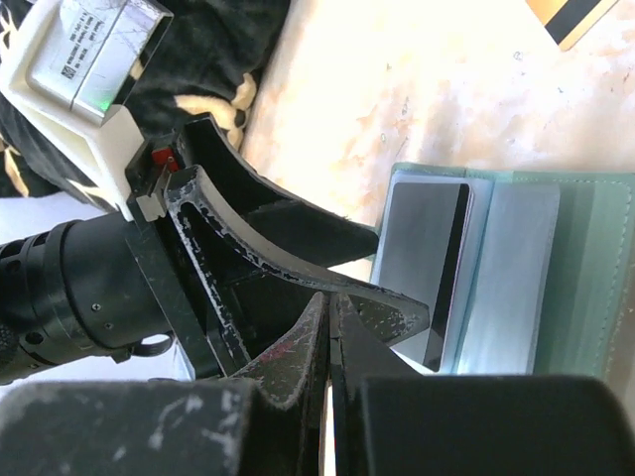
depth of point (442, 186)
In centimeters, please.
20.1

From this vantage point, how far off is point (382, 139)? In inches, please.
10.8

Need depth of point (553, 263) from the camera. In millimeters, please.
157

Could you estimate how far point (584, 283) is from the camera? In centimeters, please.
14.6

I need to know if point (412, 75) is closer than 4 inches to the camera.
no

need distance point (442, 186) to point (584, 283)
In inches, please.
3.0

